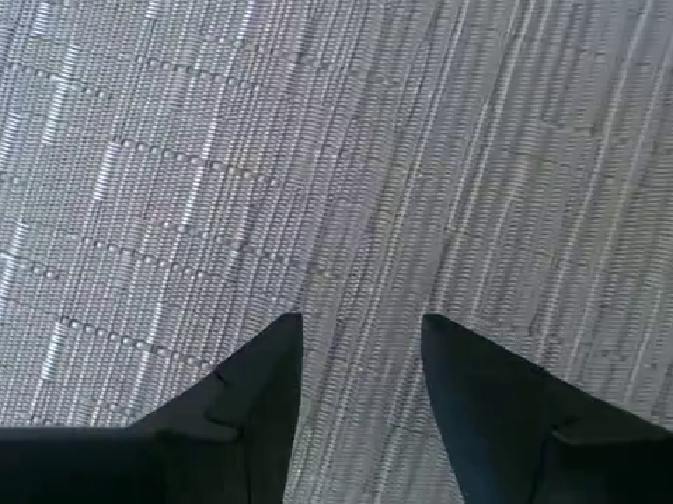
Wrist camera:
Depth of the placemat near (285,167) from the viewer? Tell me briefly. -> 13.2 cm.
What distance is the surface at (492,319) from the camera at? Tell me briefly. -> Estimated at 13.0 cm.
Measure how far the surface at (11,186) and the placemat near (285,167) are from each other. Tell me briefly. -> About 8.5 cm, straight-line.
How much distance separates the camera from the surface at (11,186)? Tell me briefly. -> Roughly 13.5 cm from the viewpoint.
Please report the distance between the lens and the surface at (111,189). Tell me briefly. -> 13.4 cm.
